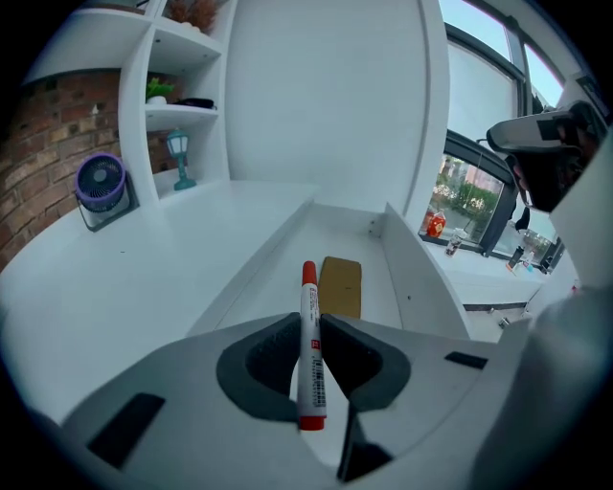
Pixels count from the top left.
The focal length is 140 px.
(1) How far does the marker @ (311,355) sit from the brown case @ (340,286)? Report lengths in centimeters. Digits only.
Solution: 17.1
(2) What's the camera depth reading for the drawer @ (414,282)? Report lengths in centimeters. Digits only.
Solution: 19.7
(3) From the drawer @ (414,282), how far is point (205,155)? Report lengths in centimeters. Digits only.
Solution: 71.9
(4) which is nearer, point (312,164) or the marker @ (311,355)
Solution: marker @ (311,355)
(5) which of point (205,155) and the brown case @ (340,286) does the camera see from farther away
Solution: point (205,155)
